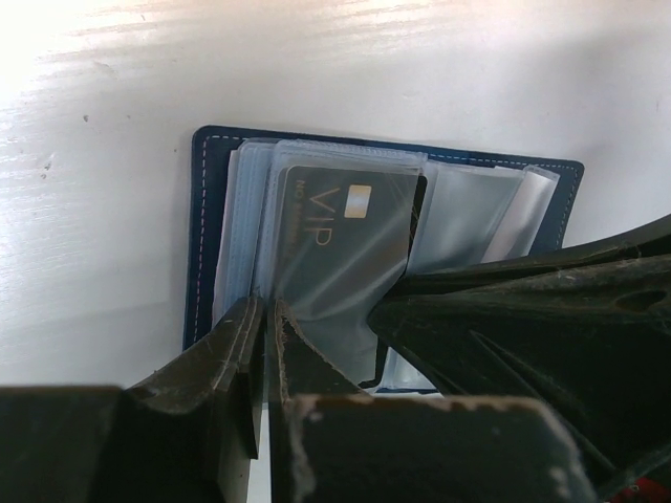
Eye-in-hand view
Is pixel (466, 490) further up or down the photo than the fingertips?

Pixel (466, 490) is further down in the photo.

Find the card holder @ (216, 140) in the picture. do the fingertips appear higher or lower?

The fingertips are lower in the picture.

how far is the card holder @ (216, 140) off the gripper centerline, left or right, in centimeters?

Estimate: 1.5 centimeters to the left.

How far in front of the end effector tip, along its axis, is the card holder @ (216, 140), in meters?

0.032 meters.

